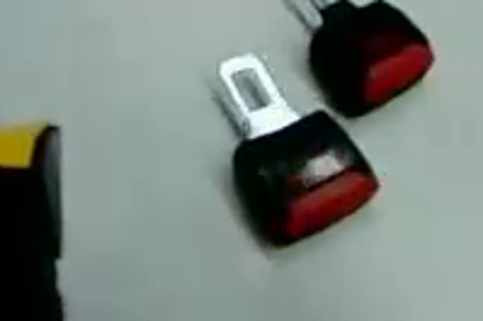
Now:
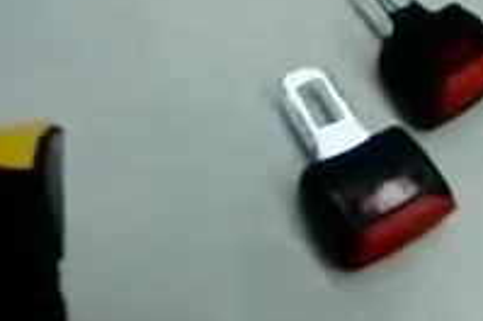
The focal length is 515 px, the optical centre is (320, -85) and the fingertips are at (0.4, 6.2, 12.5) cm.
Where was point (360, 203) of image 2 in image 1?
[286, 181]
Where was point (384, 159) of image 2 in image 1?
[310, 140]
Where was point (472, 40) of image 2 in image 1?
[396, 33]
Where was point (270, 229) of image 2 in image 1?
[206, 205]
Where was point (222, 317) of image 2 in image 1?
[161, 290]
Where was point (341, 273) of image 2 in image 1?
[271, 247]
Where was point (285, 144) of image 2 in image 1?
[219, 126]
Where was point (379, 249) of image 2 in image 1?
[307, 225]
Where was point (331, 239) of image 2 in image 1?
[261, 215]
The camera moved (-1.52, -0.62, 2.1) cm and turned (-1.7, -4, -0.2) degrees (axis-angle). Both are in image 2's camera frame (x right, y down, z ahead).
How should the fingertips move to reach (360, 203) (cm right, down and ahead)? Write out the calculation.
Same point in image 1: (286, 181)
Lens distortion: too large to triangulate
Estimated depth ≈ 16.4 cm
Right of the camera ≈ 1.4 cm
Down from the camera ≈ 10.3 cm
From the fingertips = (right, down, depth) - fingertips = (1.4, 10.3, 16.4) - (0.4, 6.2, 12.5) = (1.0, 4.1, 3.9) cm
Between the fingers? no
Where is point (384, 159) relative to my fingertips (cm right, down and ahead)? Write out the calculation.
Same point in image 1: (310, 140)
Lens distortion: too large to triangulate
Estimated depth ≈ 17.8 cm
Right of the camera ≈ 2.4 cm
Down from the camera ≈ 9.2 cm
From the fingertips = (right, down, depth) - fingertips = (2.4, 9.2, 17.8) - (0.4, 6.2, 12.5) = (2.0, 3.0, 5.3) cm
Between the fingers? no
